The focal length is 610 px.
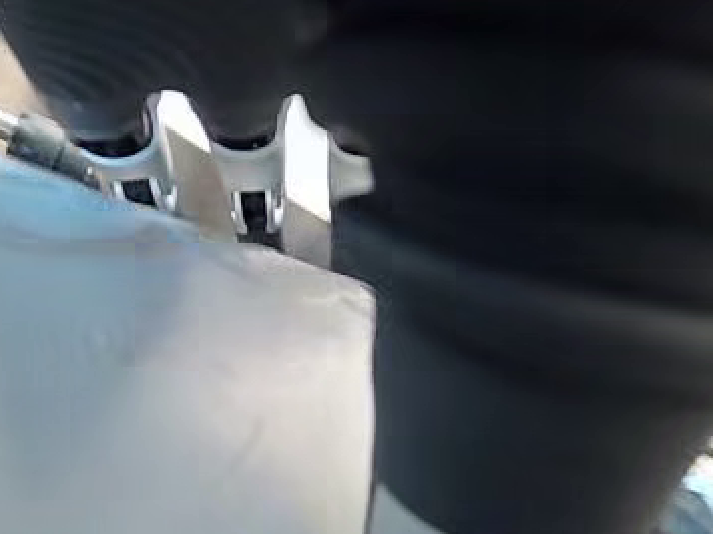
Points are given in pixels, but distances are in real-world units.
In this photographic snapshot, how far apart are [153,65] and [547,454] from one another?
7.8 centimetres

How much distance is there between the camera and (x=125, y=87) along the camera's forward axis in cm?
10.5

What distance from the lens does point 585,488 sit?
58 mm

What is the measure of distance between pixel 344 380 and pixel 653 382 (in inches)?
3.07

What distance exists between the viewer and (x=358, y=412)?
0.120m

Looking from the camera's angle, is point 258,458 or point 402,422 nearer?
point 402,422

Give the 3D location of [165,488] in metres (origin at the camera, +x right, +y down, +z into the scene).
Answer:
(-0.032, 0.037, 0.097)

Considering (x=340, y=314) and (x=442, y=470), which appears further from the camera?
(x=340, y=314)

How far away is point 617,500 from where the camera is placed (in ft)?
0.198

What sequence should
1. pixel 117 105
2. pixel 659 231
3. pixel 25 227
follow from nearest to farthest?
pixel 659 231
pixel 25 227
pixel 117 105

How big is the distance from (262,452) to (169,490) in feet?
0.060

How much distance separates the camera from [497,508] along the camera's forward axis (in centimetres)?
5.8

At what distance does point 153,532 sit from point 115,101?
0.075m

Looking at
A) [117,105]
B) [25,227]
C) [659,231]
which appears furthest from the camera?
[117,105]

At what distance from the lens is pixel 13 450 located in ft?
0.290

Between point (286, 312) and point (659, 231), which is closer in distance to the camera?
point (659, 231)

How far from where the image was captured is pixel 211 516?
9.7cm

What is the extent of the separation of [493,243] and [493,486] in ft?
0.080

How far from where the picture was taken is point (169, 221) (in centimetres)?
11.3

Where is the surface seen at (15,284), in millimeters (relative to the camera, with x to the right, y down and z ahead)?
(-55, 3, 97)

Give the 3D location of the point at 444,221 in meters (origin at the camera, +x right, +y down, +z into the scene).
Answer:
(0.008, -0.004, 0.054)

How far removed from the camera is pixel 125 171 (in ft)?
0.487
